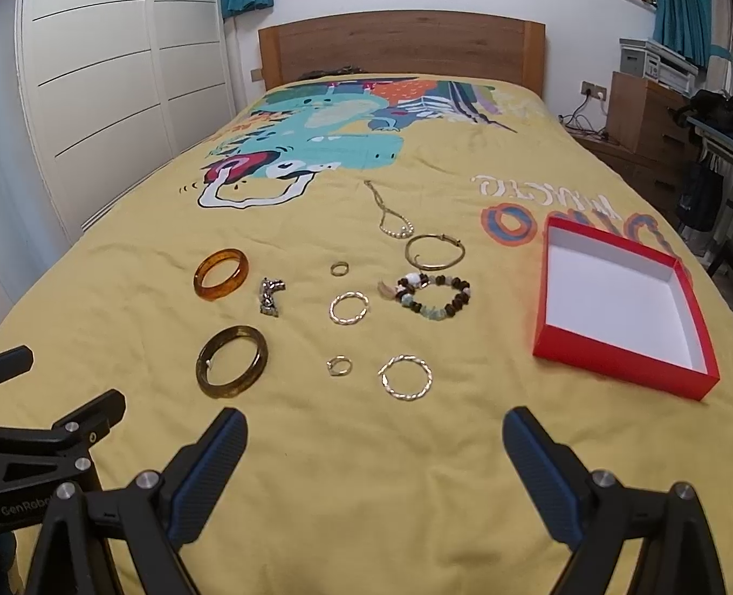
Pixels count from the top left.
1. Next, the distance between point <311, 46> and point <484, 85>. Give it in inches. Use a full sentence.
The vector from point <311, 46> to point <484, 85> has a length of 38.5 inches.
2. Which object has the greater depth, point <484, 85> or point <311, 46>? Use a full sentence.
Comparing how far point <484, 85> and point <311, 46> are from the camera, the farther is point <311, 46>.
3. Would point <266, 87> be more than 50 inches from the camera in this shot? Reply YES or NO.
YES
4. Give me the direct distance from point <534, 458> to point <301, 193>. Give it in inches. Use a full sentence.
The vector from point <534, 458> to point <301, 193> has a length of 20.6 inches.
